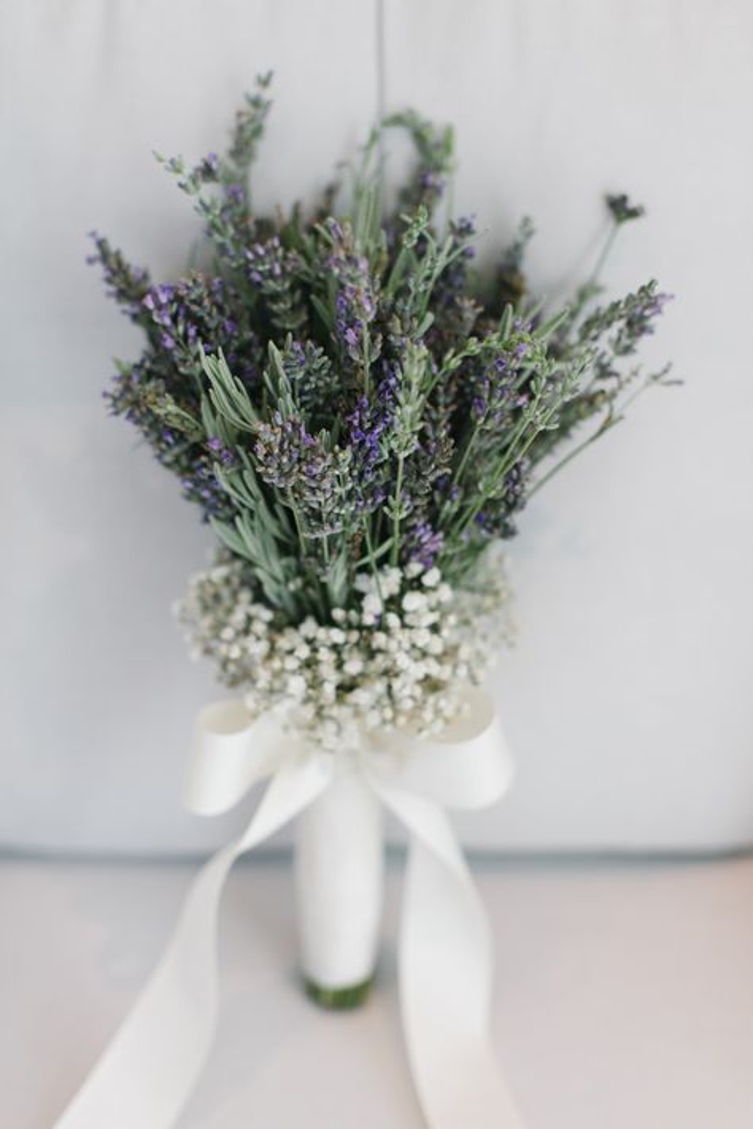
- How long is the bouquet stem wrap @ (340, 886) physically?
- 4.0 inches.
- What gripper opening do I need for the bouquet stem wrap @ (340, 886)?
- 1.4 inches.
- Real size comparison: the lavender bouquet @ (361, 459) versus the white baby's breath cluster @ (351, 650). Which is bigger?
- The lavender bouquet.
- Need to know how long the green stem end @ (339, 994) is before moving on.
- 1.0 inches.
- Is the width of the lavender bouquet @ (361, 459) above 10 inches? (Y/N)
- N.
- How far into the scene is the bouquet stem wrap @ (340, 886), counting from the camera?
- 25.1 inches.
